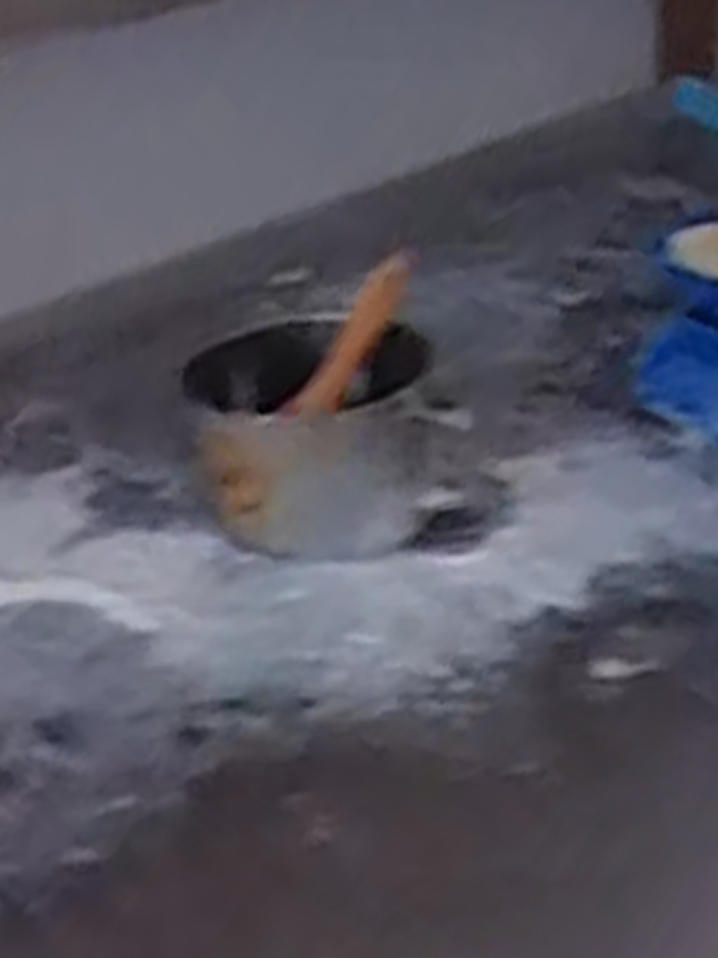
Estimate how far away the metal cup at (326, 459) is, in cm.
97.8
